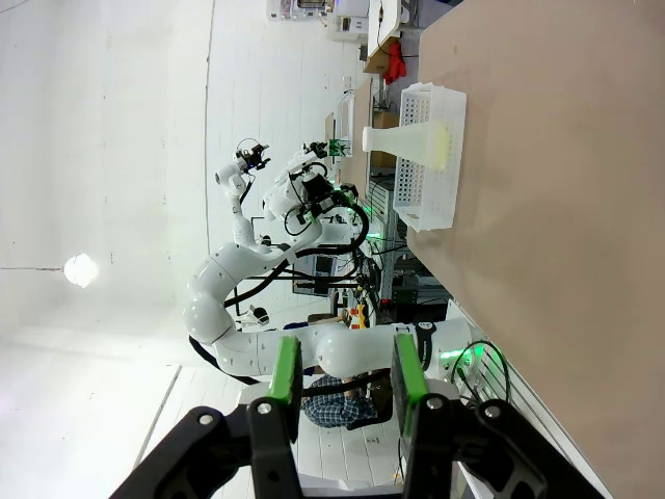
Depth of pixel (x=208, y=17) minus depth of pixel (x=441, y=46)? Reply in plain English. 312 cm behind.
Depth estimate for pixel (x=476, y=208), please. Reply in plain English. Close to 62 cm.
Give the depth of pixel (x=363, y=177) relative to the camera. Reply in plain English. Pixel (x=363, y=177) sits about 190 cm away.
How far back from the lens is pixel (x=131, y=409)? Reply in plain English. The camera is 313 cm from pixel (x=131, y=409).
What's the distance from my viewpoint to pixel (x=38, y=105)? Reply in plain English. Its depth is about 370 cm.
